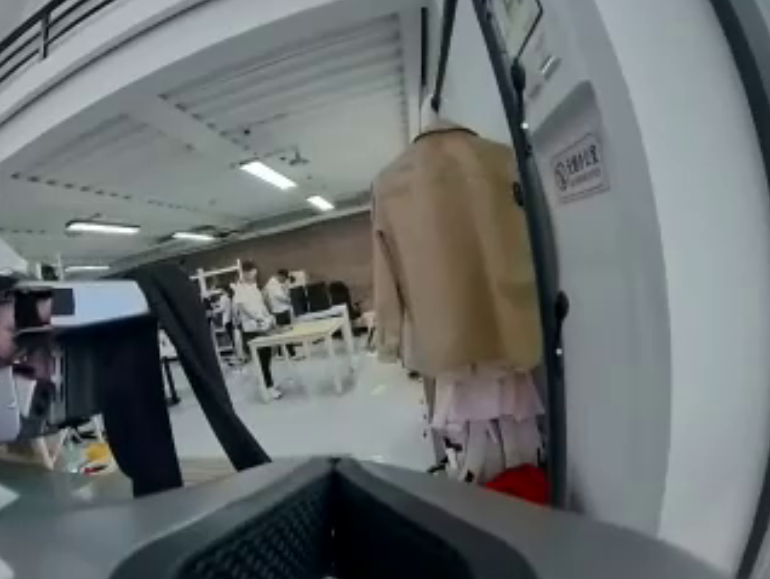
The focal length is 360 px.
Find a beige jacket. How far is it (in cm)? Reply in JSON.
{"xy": [456, 308], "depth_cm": 103.5}
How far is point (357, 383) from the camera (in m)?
4.419
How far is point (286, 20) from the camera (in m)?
1.650
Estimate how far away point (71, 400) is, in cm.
22.4
